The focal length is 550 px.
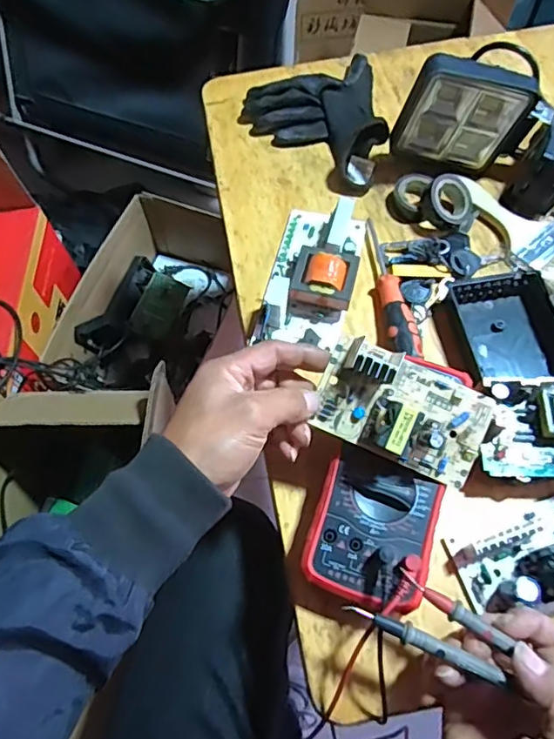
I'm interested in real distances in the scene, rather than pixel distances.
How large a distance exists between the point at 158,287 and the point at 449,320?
27.96 inches

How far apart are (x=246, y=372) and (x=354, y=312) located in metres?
0.17

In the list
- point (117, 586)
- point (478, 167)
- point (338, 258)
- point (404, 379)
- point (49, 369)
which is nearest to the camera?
point (117, 586)

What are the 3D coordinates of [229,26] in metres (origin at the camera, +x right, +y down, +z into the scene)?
(-0.069, -0.499, 0.805)

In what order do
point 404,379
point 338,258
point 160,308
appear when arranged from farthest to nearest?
point 160,308 → point 338,258 → point 404,379

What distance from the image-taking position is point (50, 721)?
0.968 feet

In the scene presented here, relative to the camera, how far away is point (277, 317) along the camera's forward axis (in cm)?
50.1

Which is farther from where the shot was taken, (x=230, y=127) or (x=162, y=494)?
(x=230, y=127)

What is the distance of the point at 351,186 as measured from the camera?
57.2cm

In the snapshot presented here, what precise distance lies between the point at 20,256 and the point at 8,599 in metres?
0.73

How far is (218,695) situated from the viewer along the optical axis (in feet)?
1.51

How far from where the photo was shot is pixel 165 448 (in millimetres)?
335

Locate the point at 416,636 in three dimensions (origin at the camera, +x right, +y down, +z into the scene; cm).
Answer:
(8.5, 16.2, 33.7)

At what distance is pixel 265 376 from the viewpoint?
0.39 m

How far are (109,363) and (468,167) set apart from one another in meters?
0.75

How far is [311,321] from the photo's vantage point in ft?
1.66

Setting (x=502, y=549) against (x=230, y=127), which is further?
(x=230, y=127)

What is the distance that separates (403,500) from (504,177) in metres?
0.38

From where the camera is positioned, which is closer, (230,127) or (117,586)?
(117,586)

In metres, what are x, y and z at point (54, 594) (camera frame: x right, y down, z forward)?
(-0.117, 0.118, 0.291)

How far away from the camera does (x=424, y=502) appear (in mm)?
397

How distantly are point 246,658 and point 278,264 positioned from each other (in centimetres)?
35.6

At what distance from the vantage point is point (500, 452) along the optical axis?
42.0cm
